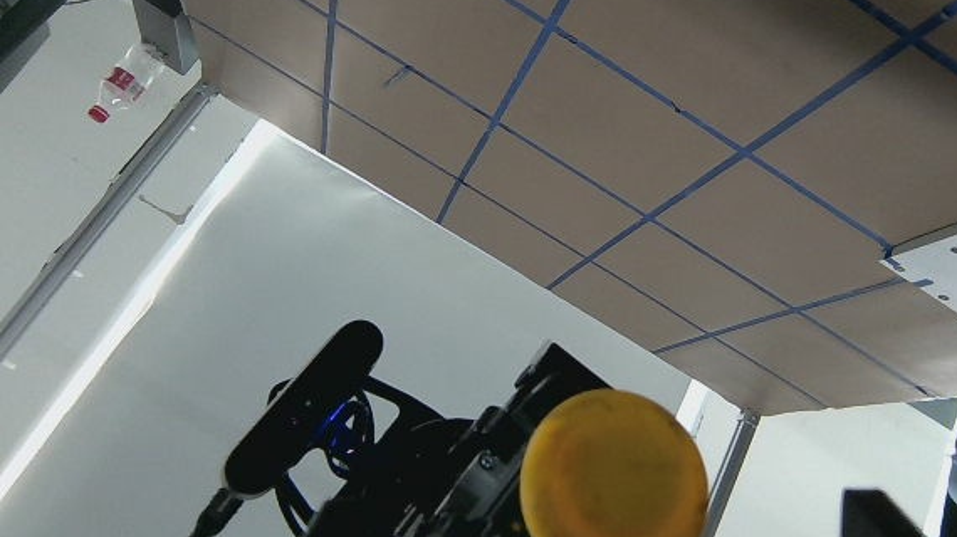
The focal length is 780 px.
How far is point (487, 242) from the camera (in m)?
1.401
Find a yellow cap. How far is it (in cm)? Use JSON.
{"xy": [613, 490], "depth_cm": 16.2}
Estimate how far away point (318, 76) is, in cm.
113.3
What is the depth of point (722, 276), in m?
1.075
